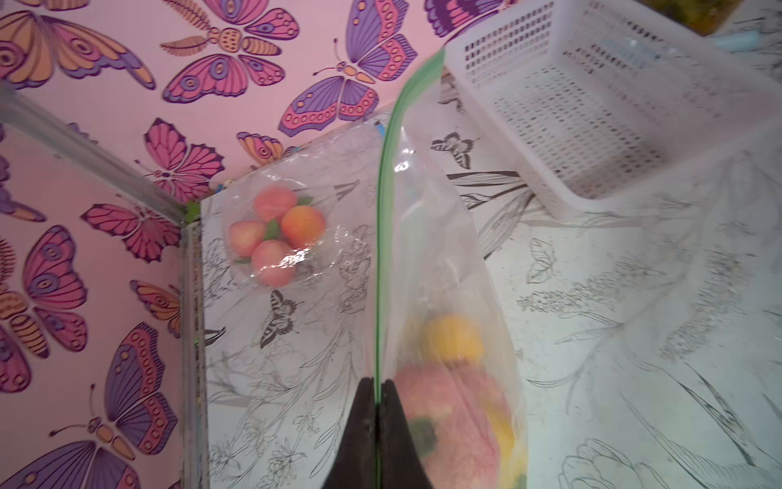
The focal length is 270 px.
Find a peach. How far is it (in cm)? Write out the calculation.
Pixel: (302, 225)
Edge pixels: (287, 238), (319, 211)
Apparent size = √((319 - 287)² + (238 - 211)²) = 42 px
Actual size ≈ 6.7 cm
Depth = focal length × actual size / apparent size = 270 × 6.7 / 42 = 43.1 cm
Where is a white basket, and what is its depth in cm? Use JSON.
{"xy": [601, 95], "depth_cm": 46.5}
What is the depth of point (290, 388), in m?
0.398
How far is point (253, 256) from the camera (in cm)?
43.0
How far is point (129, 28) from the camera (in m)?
0.375
